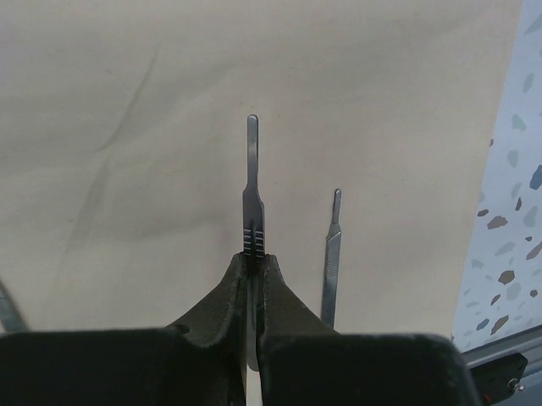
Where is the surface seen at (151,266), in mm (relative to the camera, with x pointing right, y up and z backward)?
(-70, -34, -184)

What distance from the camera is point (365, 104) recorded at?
0.182m

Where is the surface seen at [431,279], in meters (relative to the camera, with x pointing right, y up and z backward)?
(0.126, -0.060, -0.267)

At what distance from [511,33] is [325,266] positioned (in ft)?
0.590

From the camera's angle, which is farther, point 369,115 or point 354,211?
point 354,211

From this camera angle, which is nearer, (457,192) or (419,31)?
(419,31)

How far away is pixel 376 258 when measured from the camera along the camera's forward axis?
236mm

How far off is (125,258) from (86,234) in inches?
0.92

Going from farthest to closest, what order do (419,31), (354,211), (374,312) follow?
(374,312), (354,211), (419,31)

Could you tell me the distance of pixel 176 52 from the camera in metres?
0.144

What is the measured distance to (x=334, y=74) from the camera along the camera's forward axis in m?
0.170

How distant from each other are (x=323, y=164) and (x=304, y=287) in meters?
0.088

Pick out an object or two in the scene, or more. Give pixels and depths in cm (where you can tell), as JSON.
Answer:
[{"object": "beige cloth", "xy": [161, 127], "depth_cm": 15.5}, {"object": "slim probe", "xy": [253, 190]}]

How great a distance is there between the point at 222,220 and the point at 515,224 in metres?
0.246

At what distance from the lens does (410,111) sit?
193 millimetres

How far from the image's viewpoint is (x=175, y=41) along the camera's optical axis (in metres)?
0.142

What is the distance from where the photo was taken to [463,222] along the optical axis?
24.9 cm

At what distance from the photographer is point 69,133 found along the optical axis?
5.67 inches
